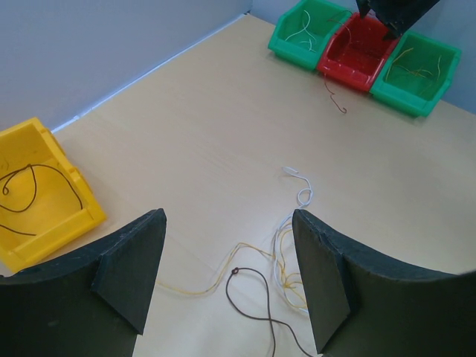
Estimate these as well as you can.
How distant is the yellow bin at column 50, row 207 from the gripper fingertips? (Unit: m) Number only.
0.377

